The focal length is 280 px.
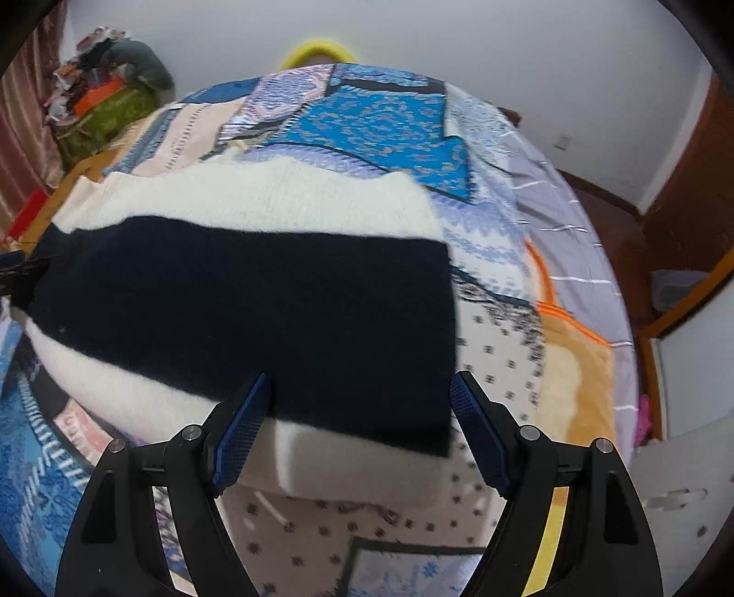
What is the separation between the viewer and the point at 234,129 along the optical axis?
386 millimetres

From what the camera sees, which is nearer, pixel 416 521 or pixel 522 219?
pixel 416 521

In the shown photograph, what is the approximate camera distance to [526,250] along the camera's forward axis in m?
0.272

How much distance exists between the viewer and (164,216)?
0.150 metres

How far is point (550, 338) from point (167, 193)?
339 millimetres

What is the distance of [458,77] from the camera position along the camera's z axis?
0.917 metres

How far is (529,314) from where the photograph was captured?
0.218 m

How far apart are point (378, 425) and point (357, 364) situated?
0.028m

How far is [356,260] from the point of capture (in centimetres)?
14.2

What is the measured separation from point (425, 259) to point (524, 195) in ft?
0.981

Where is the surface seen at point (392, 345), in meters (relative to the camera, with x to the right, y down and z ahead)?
(0.015, 0.018, 0.125)

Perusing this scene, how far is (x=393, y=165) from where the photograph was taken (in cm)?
29.2

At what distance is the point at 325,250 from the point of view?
0.474 feet

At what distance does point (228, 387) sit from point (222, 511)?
0.217ft

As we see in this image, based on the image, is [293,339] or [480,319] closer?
[293,339]

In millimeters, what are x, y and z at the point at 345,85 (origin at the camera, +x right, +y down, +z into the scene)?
(-24, -396, 400)

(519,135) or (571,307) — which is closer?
(571,307)

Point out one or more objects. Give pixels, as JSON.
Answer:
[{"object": "brown door", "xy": [688, 161]}, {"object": "yellow ring", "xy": [317, 51]}]
